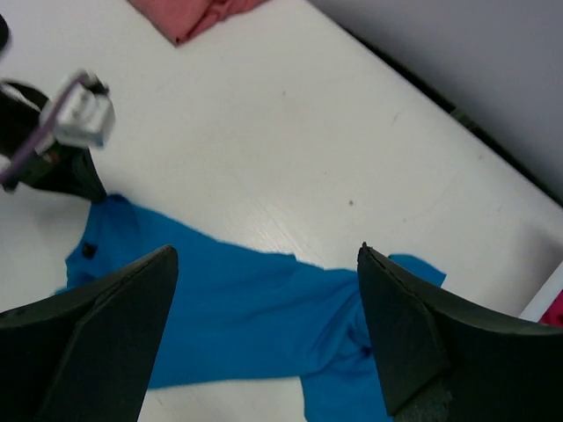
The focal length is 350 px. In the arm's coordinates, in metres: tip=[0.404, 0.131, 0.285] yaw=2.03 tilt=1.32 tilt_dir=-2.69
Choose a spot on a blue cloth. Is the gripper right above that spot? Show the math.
Blue cloth: at (255, 316)
Going straight down, the gripper lands at: (271, 329)
Error right in the image ≈ -0.019 m
Error up in the image ≈ 0.014 m
Image right, in the arm's axes = (cos(yaw), sin(yaw)) = (cos(2.03), sin(2.03)) = (-0.443, 0.896)
Image up, in the arm's axes = (-sin(yaw), cos(yaw)) = (-0.896, -0.443)
Move = error right × image right + error up × image up = -0.019 × (-0.443, 0.896) + 0.014 × (-0.896, -0.443) = (-0.004, -0.023) m
Target = tip + move = (0.404, 0.131) + (-0.004, -0.023) = (0.400, 0.108) m
Length of the move = √((-0.004)² + (-0.023)²) = 0.023 m
Lined up (within 0.02 m)? 0.023 ≥ 0.02, so no
